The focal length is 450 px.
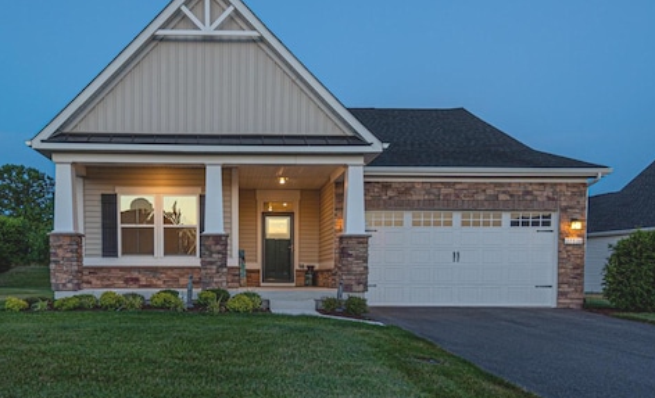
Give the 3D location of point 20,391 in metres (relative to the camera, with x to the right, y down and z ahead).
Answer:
(-2.65, 1.66, 3.74)

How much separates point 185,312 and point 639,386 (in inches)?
273

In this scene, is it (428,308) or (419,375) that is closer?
(419,375)

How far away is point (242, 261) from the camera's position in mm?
11389

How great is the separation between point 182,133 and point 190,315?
4066 mm

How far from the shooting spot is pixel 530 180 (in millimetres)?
11918

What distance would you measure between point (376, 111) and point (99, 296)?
10263 mm

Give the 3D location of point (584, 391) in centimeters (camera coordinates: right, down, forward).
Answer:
(272, 205, 521)

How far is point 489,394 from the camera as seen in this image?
15.1 feet

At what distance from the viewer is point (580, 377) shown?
5756mm

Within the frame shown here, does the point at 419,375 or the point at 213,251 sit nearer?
the point at 419,375

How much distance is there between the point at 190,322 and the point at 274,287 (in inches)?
191

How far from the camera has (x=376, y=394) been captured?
13.8 feet

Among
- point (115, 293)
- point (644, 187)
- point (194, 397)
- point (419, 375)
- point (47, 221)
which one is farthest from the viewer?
point (47, 221)

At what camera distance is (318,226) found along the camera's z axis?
13.4 metres

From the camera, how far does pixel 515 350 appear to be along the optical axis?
716 centimetres

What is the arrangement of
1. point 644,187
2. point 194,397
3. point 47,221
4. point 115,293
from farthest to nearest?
point 47,221, point 644,187, point 115,293, point 194,397

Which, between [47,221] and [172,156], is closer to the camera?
[172,156]

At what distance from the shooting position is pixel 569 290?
12.1 metres

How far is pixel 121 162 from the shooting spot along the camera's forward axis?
9.45 m

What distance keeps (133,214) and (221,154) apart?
2.98m

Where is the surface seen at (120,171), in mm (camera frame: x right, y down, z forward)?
(-5091, -680, 10643)

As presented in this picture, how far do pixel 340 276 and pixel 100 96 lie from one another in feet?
21.9
